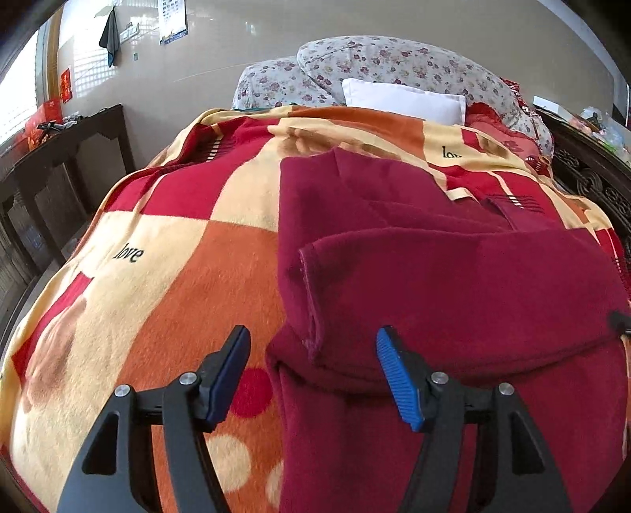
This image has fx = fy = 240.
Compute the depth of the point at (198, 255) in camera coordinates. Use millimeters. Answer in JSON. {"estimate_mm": 180}
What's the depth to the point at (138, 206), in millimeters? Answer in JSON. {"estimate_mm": 232}
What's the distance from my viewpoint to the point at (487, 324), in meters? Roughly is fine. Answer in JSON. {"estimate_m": 0.12}
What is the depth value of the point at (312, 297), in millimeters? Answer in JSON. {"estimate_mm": 128}
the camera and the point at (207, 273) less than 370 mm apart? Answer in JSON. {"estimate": true}
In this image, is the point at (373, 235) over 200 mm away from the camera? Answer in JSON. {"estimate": false}
